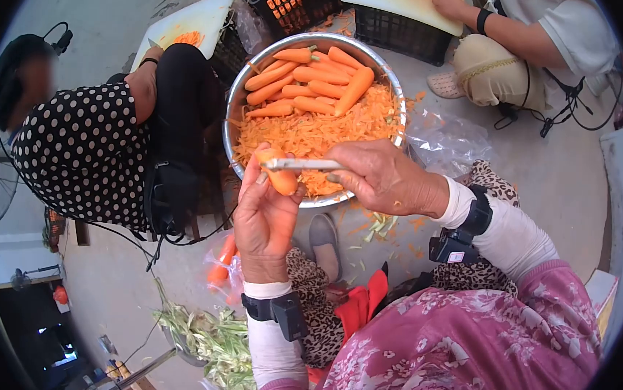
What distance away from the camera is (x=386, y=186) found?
20.6 centimetres

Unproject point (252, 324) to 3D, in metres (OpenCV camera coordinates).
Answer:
(-0.082, 0.181, 0.267)

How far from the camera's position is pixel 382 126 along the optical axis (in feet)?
1.842

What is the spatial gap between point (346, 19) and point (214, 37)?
0.540 m

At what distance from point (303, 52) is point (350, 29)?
29.0cm

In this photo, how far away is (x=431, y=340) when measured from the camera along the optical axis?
0.183 meters

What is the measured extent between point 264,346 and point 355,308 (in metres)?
0.217

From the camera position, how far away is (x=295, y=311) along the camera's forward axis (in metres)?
0.229

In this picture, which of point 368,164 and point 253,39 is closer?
point 368,164

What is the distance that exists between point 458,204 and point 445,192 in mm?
21

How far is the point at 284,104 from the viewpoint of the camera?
69.1 cm

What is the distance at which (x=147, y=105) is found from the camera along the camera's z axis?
364 mm

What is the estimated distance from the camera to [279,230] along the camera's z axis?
0.884 ft

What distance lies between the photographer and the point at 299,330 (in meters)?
0.245

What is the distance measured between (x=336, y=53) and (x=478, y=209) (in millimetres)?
626

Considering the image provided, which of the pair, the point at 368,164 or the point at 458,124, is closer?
the point at 368,164

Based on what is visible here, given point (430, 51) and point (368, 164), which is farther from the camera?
point (430, 51)

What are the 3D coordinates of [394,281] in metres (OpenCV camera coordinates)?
(0.288, 0.300, 0.695)

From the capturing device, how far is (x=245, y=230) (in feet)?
0.780

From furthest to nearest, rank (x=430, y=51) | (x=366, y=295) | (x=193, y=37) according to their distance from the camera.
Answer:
1. (x=430, y=51)
2. (x=193, y=37)
3. (x=366, y=295)

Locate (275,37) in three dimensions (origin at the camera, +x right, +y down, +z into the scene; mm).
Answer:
(-142, -621, 713)

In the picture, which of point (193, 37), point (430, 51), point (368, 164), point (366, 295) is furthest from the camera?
point (430, 51)

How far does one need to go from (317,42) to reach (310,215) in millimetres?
583
